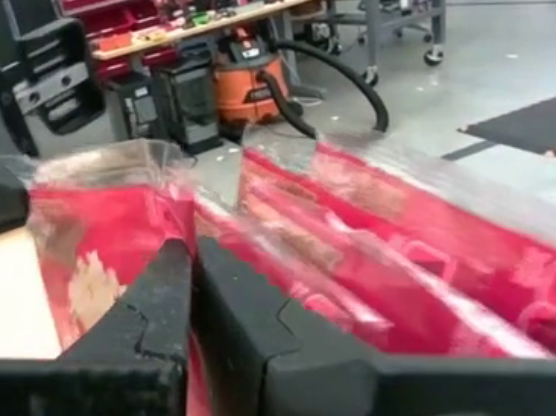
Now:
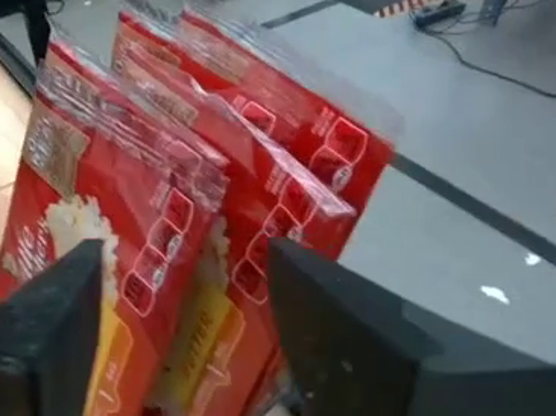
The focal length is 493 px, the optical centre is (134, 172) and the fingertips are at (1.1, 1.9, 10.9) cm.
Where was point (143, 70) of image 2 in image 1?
[269, 207]
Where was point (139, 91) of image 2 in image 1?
[265, 232]
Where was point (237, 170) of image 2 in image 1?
[405, 334]
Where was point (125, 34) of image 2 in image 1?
[250, 170]
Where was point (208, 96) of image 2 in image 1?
[355, 233]
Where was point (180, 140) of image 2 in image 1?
[320, 293]
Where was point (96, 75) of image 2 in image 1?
[216, 214]
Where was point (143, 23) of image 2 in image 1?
[270, 159]
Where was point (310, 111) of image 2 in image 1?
[507, 253]
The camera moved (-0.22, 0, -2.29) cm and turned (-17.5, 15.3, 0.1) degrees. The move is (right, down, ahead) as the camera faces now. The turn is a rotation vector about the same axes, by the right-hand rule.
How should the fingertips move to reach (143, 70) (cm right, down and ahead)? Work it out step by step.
In image 1: (269, 207)
Lens distortion: small
Without the rotation = (269, 207) rotated by (17.5, -15.3, -0.1) degrees = (135, 55)
Shift in y = 55 − 70 = -15 px
Pixels from centre = 55 − 172 = -117 px
Depth = (focal length × move down − pixels from centre × move ahead) / shift = (493 × 0 − (-117) × (-2.29)) / (-15) = (0 − 267.93) / (-15) = -267.93 / (-15) = 17.9 cm
Right of the camera = (x − centre x) × depth / focal length = (143 − 134) × 17.9 / 493 = 0.3 cm
Down from the camera = (y − centre y) × depth / focal length = (70 − 172) × 17.9 / 493 = -3.7 cm
Offset = (right, down, depth) − fingertips = (0.3, -3.7, 17.9) − (1.1, 1.9, 10.9) = (-0.8, -5.6, 7.0) cm
Would closing now pinch that exact spot? no
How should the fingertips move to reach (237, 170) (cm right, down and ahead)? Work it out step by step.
In image 1: (405, 334)
Lens distortion: small
Without the rotation = (405, 334) rotated by (17.5, -15.3, -0.1) degrees = (244, 169)
Shift in x = 244 − 237 = 7 px, too small to triangulate
Estimated depth ≈ 14.7 cm
Right of the camera = (x − centre x) × depth / focal length = (237 − 134) × 14.7 / 493 = 3.1 cm
Down from the camera = (y − centre y) × depth / focal length = (170 − 172) × 14.7 / 493 = -0.1 cm
Offset = (right, down, depth) − fingertips = (3.1, -0.1, 14.7) − (1.1, 1.9, 10.9) = (2.0, -2.0, 3.8) cm
Would closing now pinch that exact spot? no
